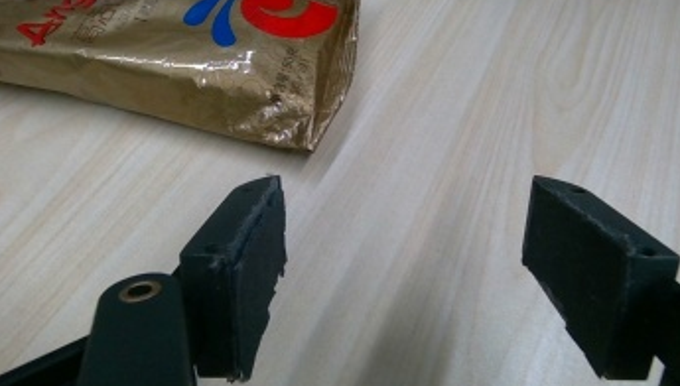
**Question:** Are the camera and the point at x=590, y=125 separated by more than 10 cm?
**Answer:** yes

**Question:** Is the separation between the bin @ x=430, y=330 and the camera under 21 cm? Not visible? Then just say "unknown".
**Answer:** unknown

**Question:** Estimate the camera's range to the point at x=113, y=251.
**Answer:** 14.4 cm

